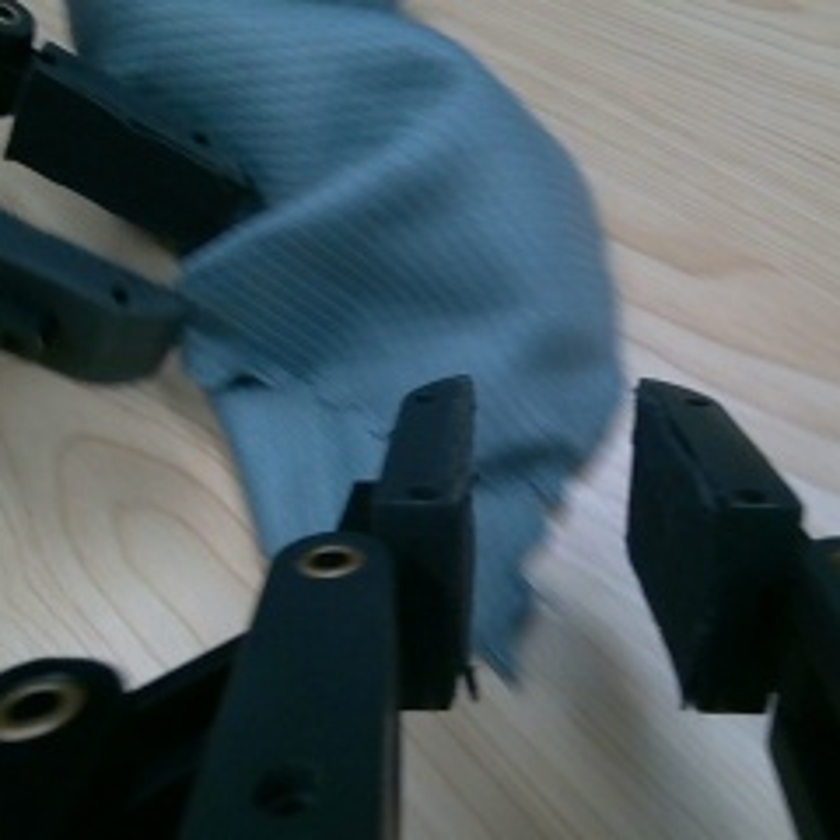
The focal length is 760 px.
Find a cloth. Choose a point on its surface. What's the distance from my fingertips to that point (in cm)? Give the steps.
Where the fingertips would meet: at (552, 464), depth ≈ 11.2 cm
Cloth: at (400, 211), depth ≈ 14.1 cm
Forward = object depth − fingertip depth = 14.1 − 11.2 = 2.9 cm
Right of the fingertips ≈ -2.6 cm
Down from the fingertips ≈ -4.5 cm
Straight-line distance = √(forward² + right² + down²) = √(2.9² + (-2.6)² + (-4.5)²) = 6.0 cm
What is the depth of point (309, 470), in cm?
13.4
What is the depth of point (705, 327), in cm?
15.8
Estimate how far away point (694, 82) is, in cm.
20.5
